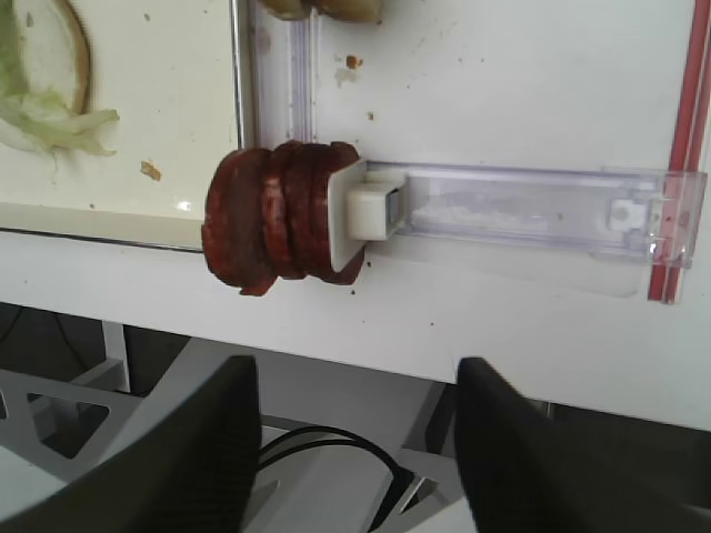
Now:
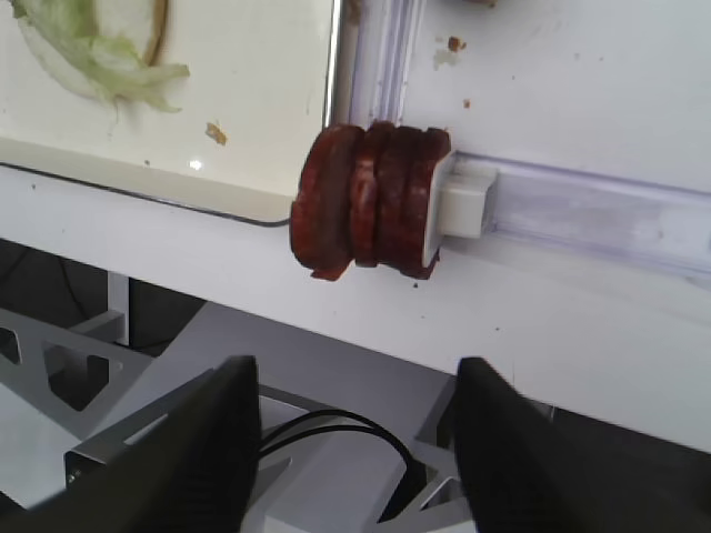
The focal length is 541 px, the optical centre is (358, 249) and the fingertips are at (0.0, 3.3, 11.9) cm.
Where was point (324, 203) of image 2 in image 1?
[233, 223]
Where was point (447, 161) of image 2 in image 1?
[351, 171]
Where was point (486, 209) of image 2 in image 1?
[390, 211]
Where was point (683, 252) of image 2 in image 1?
[583, 230]
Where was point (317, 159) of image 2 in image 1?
[219, 182]
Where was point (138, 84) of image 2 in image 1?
[70, 133]
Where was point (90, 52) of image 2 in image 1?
[21, 109]
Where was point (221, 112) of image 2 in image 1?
[153, 150]
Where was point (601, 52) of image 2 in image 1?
[487, 53]
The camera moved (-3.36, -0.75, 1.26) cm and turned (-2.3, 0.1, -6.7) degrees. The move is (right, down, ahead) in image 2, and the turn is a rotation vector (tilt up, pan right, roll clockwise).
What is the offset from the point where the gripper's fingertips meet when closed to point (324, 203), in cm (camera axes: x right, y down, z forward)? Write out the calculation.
In image 1: (233, 223)
Lens distortion: small
Corrected for the turn = (233, 223) rotated by (2.3, -0.1, 6.7) degrees = (237, 187)
Disparity in x = 237 - 324 = -87 px
Pixels from centre = 237 - 358 = -121 px
Depth = (focal length * move right - pixels from centre * move ahead) / disparity = (541 * (-3.36) - (-121) * 1.26) / (-87) = (-1817.76 - (-152.46)) / (-87) = -1665.3 / (-87) = 19.1 cm
Right of the camera = (x - centre x) * depth / focal length = (324 - 358) * 19.1 / 541 = -1.2 cm
Down from the camera = (y - centre y) * depth / focal length = (203 - 249) * 19.1 / 541 = -1.6 cm
From the fingertips = (right, down, depth) - fingertips = (-1.2, -1.6, 19.1) - (0.0, 3.3, 11.9) = (-1.2, -4.9, 7.2) cm
Between the fingers? no
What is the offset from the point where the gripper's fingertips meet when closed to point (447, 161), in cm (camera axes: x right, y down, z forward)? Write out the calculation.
In image 1: (351, 171)
Lens distortion: small
Corrected for the turn = (351, 171) rotated by (2.3, -0.1, 6.7) degrees = (360, 148)
Disparity in x = 360 - 447 = -87 px
Pixels from centre = 360 - 358 = 2 px
Depth = (focal length * move right - pixels from centre * move ahead) / disparity = (541 * (-3.36) - 2 * 1.26) / (-87) = (-1817.76 - 2.52) / (-87) = -1820.28 / (-87) = 20.9 cm
Right of the camera = (x - centre x) * depth / focal length = (447 - 358) * 20.9 / 541 = 3.4 cm
Down from the camera = (y - centre y) * depth / focal length = (161 - 249) * 20.9 / 541 = -3.4 cm
From the fingertips = (right, down, depth) - fingertips = (3.4, -3.4, 20.9) - (0.0, 3.3, 11.9) = (3.4, -6.7, 9.0) cm
Between the fingers? no
